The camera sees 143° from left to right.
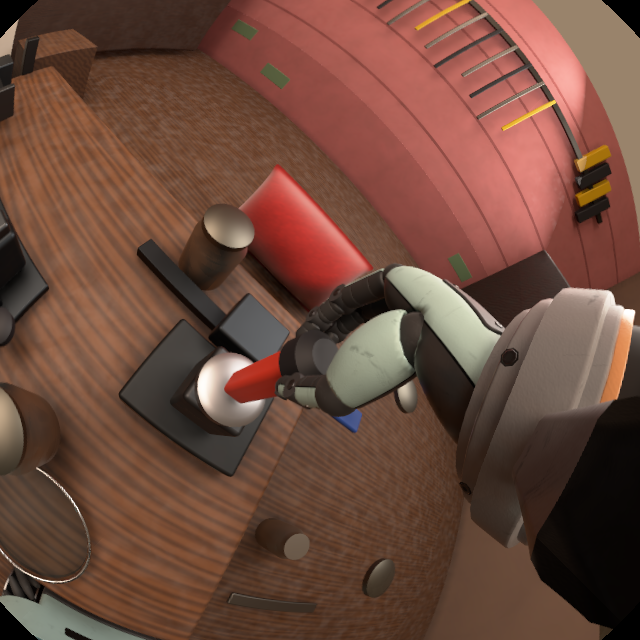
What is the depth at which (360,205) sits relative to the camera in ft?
4.986

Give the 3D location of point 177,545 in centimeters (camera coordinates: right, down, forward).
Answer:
(-19.1, 30.2, 21.1)

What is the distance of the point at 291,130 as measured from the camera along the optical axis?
1333 millimetres

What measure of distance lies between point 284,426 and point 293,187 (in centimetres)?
61.3

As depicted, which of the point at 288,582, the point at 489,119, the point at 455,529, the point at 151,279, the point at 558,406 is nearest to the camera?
the point at 558,406

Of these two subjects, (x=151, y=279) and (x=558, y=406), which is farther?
(x=151, y=279)

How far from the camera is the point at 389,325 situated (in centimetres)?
7.8

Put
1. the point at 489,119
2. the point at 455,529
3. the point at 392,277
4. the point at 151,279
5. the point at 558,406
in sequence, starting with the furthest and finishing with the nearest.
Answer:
the point at 455,529, the point at 489,119, the point at 151,279, the point at 392,277, the point at 558,406

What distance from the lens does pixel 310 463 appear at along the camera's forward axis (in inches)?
25.54

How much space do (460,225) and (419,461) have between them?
1492 mm

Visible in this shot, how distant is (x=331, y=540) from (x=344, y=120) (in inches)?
82.34

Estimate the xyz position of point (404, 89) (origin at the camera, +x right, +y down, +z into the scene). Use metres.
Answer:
(0.508, -1.385, 1.044)

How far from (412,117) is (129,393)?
1795 mm

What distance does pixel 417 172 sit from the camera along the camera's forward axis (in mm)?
1392

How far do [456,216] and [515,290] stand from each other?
0.633m

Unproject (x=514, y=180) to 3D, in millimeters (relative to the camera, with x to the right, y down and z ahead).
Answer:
(1246, -894, 1141)

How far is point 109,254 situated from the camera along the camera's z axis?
0.290 m

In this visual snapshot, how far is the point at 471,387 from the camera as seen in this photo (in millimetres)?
51

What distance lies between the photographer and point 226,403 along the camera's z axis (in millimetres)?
214

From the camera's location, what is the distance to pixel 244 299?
35.3 centimetres

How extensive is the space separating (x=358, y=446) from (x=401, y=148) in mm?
1651

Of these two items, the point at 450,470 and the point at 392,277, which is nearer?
the point at 392,277
